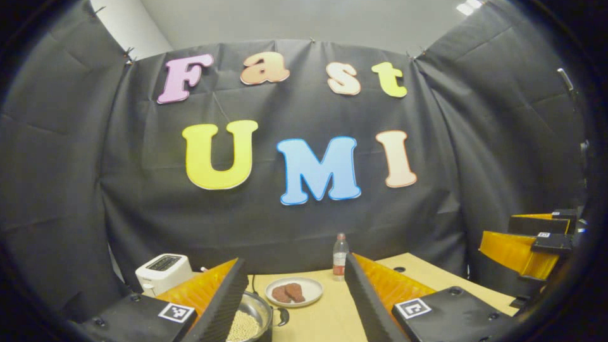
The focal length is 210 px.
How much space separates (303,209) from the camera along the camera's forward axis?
0.893 m

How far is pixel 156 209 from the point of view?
0.752m

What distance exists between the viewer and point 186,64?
919 mm

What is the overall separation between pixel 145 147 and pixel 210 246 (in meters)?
0.648

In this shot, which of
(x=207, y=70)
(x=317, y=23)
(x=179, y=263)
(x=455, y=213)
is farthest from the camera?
(x=317, y=23)

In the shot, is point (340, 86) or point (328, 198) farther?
point (340, 86)

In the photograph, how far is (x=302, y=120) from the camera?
959mm

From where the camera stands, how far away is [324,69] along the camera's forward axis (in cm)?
103.4

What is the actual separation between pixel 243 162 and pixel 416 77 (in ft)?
4.177

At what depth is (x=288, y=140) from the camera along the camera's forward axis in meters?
0.931

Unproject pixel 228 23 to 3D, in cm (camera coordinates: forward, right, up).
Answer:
(181.0, -93.4, 219.0)

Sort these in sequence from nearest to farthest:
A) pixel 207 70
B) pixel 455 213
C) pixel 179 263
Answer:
1. pixel 179 263
2. pixel 455 213
3. pixel 207 70

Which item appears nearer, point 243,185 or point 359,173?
point 243,185

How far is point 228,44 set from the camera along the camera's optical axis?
0.998 m

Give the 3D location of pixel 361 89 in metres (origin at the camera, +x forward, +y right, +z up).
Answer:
(1.055, 0.341, 0.532)

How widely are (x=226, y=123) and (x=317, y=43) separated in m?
0.863

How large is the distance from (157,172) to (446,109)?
1599 millimetres

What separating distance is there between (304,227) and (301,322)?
0.486m

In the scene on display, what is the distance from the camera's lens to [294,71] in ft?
3.290

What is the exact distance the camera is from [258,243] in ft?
2.743

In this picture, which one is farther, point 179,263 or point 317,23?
point 317,23

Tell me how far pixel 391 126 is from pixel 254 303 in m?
1.114

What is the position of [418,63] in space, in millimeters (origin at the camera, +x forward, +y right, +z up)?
(1120, 865, 891)
